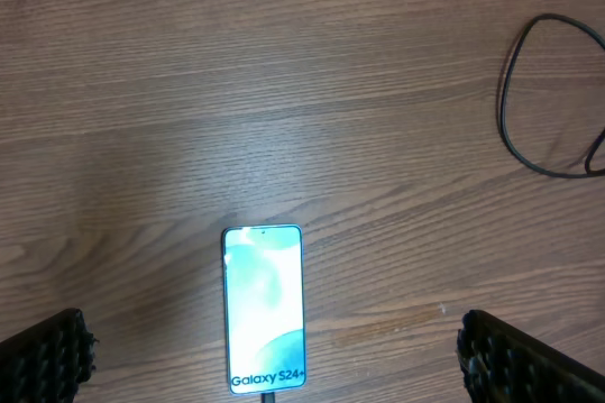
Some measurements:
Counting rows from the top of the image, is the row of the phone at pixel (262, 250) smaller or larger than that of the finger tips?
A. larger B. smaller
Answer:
B
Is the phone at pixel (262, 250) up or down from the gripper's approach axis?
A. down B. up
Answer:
A
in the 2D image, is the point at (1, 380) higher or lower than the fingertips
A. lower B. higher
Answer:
A
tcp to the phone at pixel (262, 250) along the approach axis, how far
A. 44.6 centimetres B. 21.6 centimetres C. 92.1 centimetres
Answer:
B
